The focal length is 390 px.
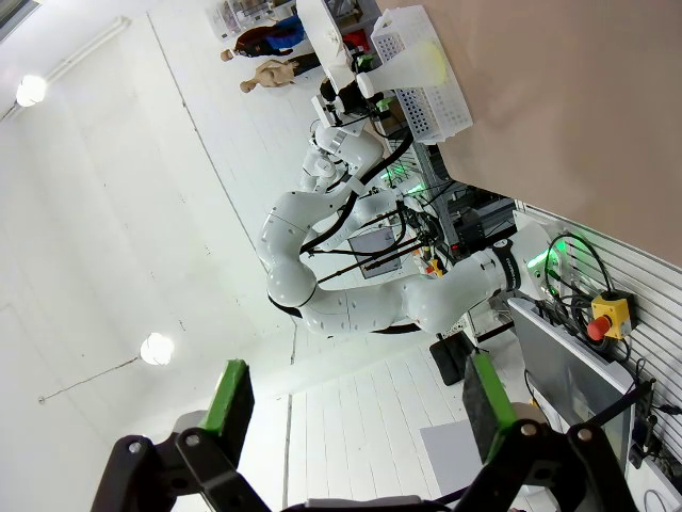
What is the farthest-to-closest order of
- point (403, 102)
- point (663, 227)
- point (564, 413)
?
1. point (564, 413)
2. point (403, 102)
3. point (663, 227)

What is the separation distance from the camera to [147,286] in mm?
4537

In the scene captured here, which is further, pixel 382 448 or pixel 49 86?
pixel 49 86

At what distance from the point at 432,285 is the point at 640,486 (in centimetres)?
73.8

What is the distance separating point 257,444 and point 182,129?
11.314 ft

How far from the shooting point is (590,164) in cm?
40.9

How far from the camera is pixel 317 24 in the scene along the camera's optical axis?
182.3 centimetres

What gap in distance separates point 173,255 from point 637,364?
4722 millimetres

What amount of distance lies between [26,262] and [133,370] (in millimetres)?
2097

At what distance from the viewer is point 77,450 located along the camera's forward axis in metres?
3.064

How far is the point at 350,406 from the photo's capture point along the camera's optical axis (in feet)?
10.716

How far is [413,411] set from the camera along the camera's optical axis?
297.8 centimetres

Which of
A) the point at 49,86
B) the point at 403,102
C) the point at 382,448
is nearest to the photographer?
the point at 403,102

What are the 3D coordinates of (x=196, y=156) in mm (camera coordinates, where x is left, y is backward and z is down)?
(1694, -4151, -1223)

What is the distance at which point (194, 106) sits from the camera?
3955 millimetres

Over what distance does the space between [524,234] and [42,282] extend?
15.809 ft

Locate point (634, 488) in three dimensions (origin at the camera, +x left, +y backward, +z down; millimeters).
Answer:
(-699, -611, 541)

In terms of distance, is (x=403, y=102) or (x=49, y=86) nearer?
(x=403, y=102)

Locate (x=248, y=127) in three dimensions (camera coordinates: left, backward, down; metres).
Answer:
(1.073, -4.146, -1.533)

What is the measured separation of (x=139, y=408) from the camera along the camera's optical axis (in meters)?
4.348

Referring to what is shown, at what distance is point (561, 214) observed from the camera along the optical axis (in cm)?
53.3

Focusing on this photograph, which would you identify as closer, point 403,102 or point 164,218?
point 403,102

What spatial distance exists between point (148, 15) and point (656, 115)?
4961mm
